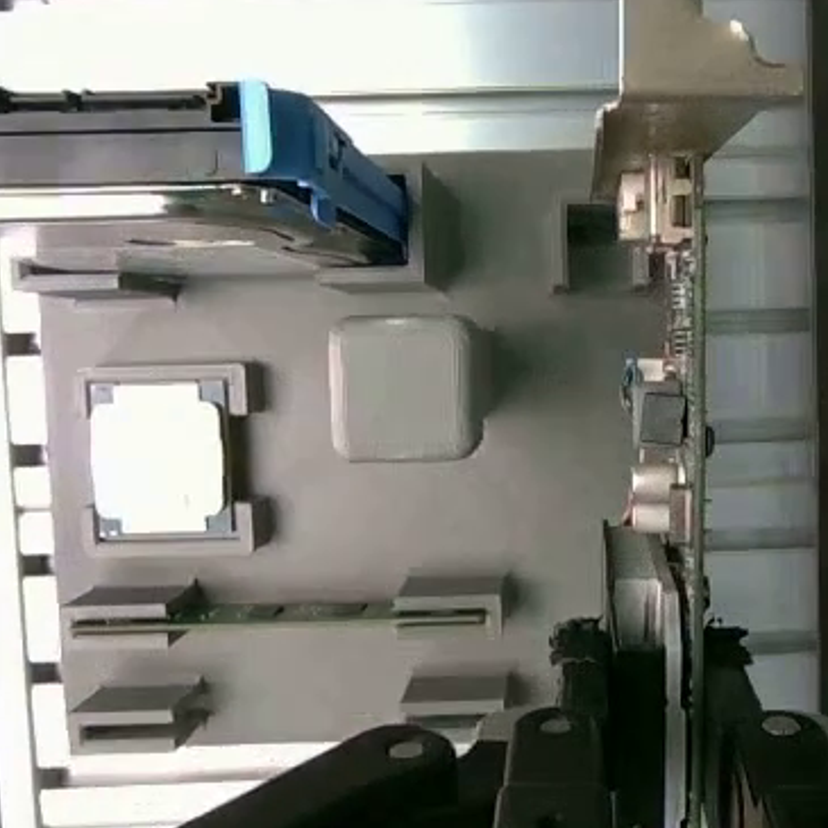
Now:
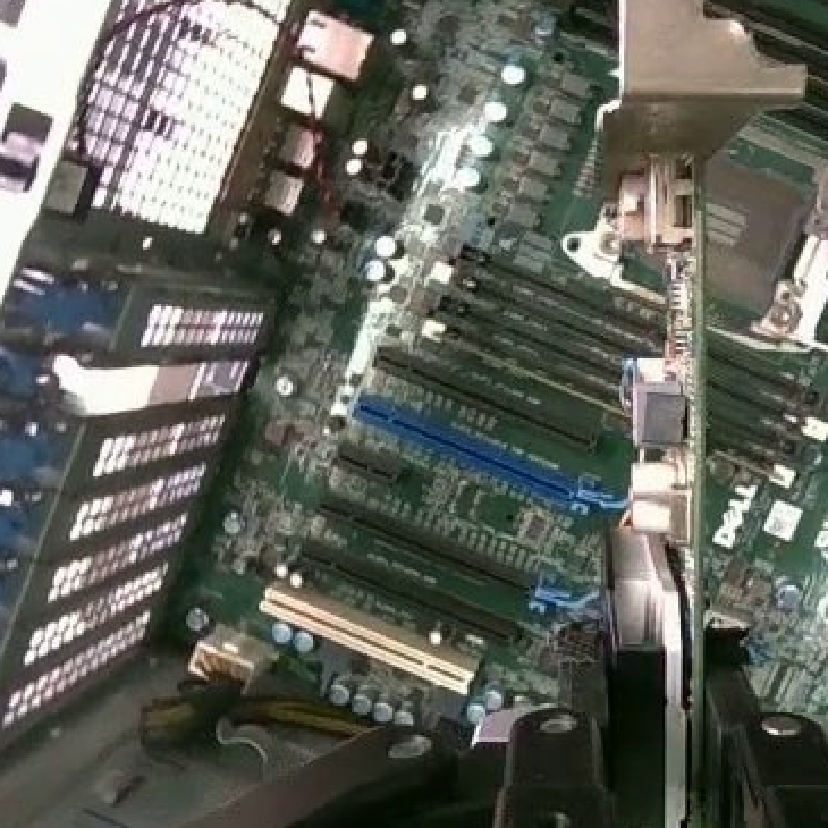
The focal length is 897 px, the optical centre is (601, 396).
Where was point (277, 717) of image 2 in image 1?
out of view
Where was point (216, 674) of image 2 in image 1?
out of view
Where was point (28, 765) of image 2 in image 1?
out of view
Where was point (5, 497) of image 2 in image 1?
out of view
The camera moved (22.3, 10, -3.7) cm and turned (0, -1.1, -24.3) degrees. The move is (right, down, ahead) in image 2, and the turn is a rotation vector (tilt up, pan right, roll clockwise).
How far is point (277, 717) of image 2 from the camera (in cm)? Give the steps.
In image 1: out of view, so can't triangulate
Depth by eye ~ 33.2 cm
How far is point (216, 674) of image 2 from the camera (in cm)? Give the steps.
In image 1: out of view, so can't triangulate
Depth by eye ~ 31.2 cm
